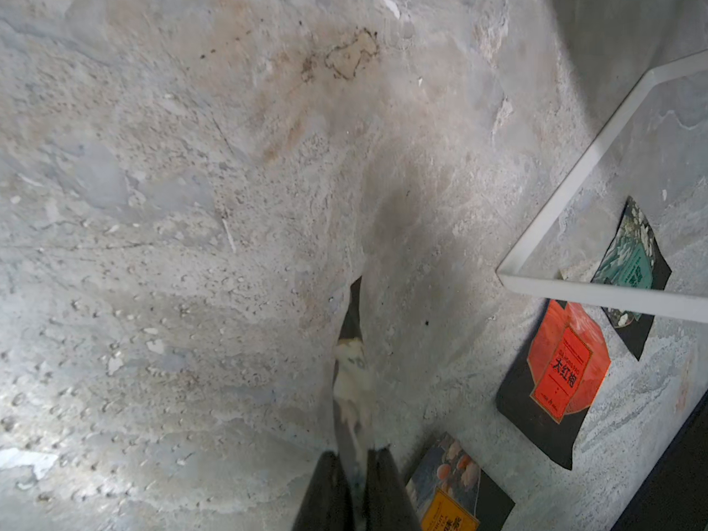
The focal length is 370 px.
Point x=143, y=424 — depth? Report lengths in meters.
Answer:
0.128 meters
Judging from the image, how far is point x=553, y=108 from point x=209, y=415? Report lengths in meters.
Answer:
0.238 meters
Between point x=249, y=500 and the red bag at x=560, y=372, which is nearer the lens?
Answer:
point x=249, y=500
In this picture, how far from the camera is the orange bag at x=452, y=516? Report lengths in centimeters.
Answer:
20.2 centimeters
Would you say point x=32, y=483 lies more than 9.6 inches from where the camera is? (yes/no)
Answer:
no
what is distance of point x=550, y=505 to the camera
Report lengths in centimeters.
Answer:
26.2 centimeters
